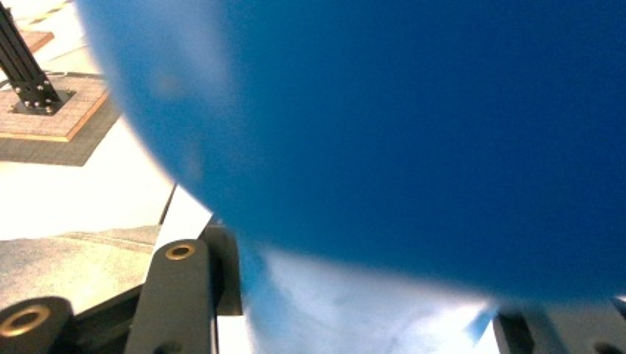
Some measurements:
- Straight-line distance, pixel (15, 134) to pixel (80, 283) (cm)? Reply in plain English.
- It's about 124.1 cm.
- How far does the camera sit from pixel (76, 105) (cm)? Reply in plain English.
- 127.8 cm from the camera.
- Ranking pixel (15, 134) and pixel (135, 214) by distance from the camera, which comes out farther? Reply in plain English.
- Probably pixel (15, 134).
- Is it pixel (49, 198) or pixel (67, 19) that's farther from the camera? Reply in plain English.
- Pixel (67, 19) is further.
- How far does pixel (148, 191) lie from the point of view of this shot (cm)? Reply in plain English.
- Roughly 105.4 cm from the viewpoint.
